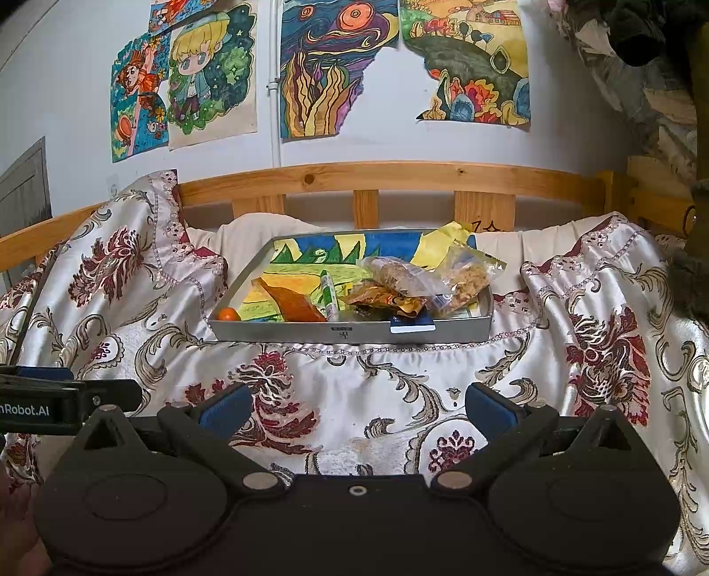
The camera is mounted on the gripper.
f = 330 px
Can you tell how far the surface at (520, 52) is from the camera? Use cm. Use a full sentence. The range from the camera to the surface at (520, 52) is 47.0 centimetres.
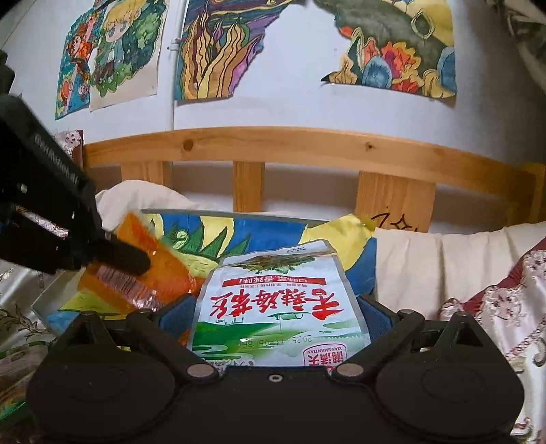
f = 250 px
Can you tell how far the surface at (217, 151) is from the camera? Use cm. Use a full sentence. The range from the camera to the surface at (217, 151) is 38.0 centimetres.
